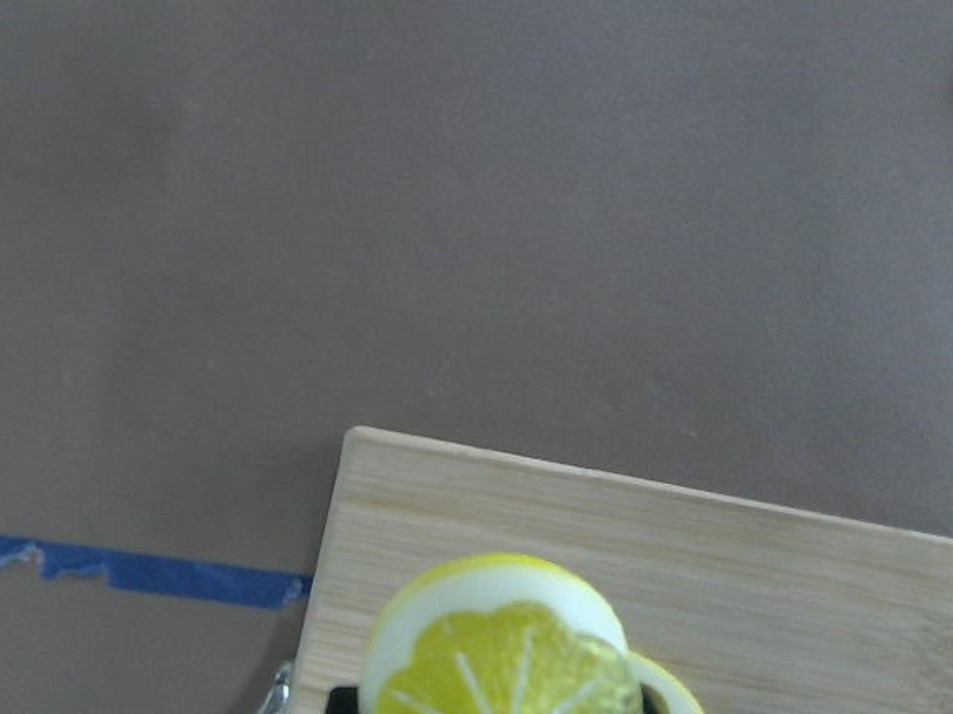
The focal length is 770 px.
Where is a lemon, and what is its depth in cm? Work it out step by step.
Position in the image: (494, 631)
Edges: (373, 633), (622, 633)
Apparent size = 622 - 373 = 249 px
Physical size ≈ 3.9 cm
Distance = focal length * physical size / apparent size = 770 * 3.9 / 249 = 12.1 cm
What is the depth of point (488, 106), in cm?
24.3
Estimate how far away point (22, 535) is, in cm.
21.5
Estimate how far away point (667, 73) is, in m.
0.245
